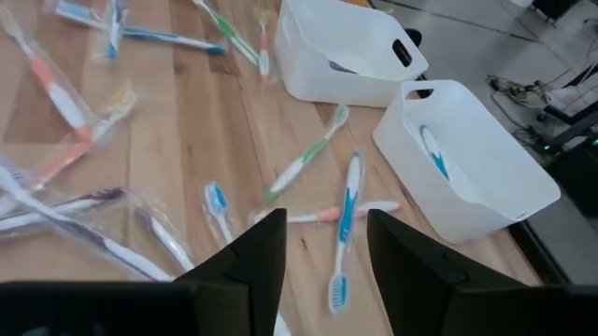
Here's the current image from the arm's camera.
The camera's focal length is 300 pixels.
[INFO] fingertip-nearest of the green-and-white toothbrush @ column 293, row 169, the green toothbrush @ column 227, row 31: The green-and-white toothbrush
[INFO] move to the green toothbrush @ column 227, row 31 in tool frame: Left: 0.113 m, up: 0.090 m, forward: 0.370 m
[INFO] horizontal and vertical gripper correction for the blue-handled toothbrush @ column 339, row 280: Right: 0.024 m, down: 0.124 m
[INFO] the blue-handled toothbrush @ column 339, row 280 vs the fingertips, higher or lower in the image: Lower
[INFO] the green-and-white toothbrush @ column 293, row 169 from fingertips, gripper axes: Left: 0.017 m, down: 0.056 m, forward: 0.205 m
